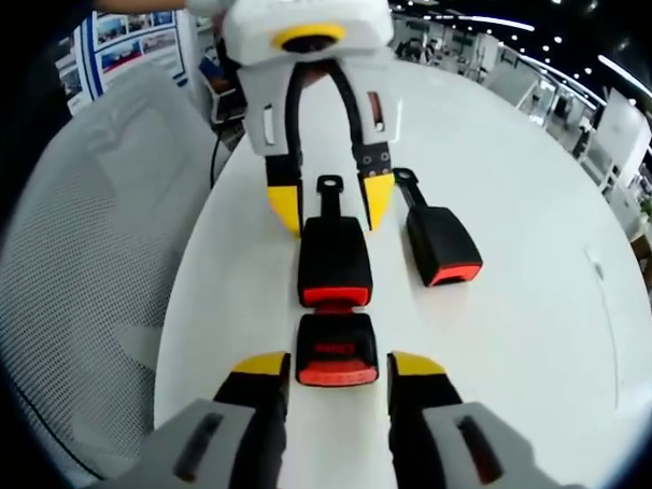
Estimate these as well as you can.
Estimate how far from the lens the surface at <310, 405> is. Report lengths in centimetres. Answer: 12.1
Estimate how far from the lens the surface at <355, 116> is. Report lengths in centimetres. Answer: 12.7
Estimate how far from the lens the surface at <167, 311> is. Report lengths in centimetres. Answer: 15.8
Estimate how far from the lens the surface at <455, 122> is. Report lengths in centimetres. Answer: 39.7
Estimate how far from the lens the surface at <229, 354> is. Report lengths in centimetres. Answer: 14.0
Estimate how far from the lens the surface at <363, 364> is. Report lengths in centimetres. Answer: 11.3
